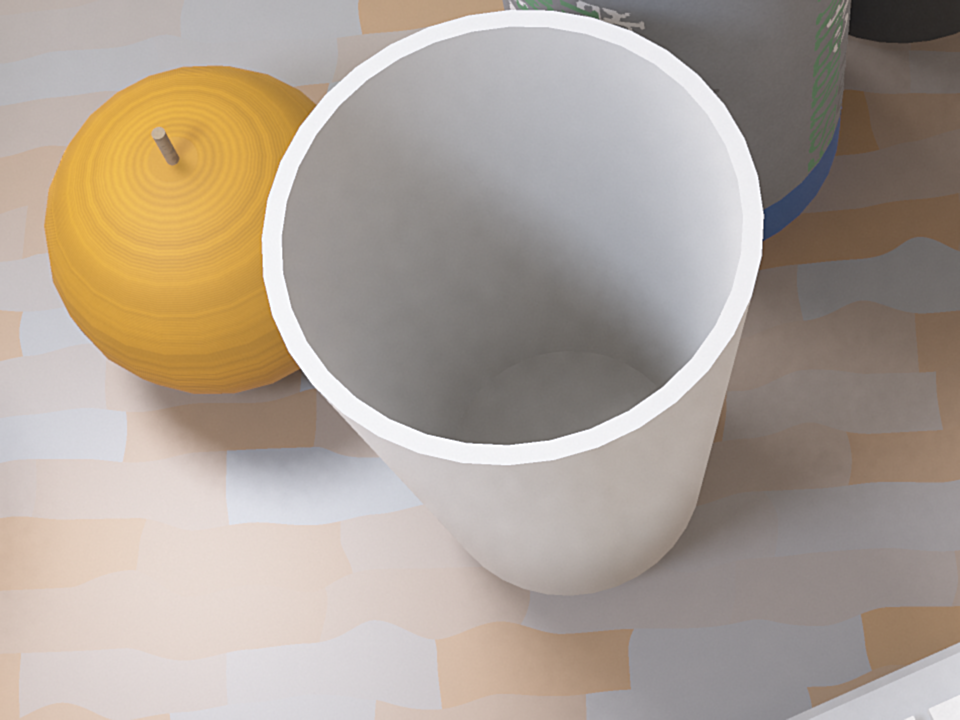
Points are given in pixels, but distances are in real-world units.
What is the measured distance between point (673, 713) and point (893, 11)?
153 millimetres

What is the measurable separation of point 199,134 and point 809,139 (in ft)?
0.39

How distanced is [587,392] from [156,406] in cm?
9.1

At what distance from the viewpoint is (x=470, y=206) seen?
0.36m

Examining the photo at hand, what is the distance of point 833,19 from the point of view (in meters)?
0.36

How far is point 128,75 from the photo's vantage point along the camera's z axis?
456 millimetres

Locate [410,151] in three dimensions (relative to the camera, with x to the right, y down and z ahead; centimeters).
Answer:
(-1.2, -3.5, 34.0)

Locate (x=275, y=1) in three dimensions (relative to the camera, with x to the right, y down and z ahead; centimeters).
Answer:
(-4.6, -8.1, 45.9)

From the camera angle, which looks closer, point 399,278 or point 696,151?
point 696,151

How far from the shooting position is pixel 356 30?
1.487ft

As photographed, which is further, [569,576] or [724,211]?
[569,576]

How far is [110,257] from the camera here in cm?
37.7

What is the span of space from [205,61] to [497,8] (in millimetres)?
67

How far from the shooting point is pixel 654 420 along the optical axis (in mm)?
294

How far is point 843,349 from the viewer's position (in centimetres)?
41.0

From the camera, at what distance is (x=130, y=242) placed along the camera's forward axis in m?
0.38

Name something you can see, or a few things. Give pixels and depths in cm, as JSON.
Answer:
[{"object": "cup", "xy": [524, 283], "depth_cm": 38.9}]

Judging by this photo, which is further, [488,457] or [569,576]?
[569,576]
